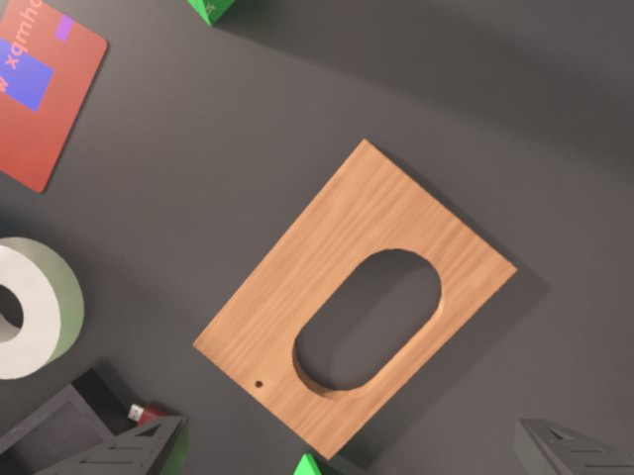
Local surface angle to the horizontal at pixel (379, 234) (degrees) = 0 degrees
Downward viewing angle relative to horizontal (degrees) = 78 degrees
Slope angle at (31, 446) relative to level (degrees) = 0 degrees
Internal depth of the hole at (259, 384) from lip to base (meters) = 0.006 m
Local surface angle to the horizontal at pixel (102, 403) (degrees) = 90 degrees
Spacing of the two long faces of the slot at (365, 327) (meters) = 0.045 m
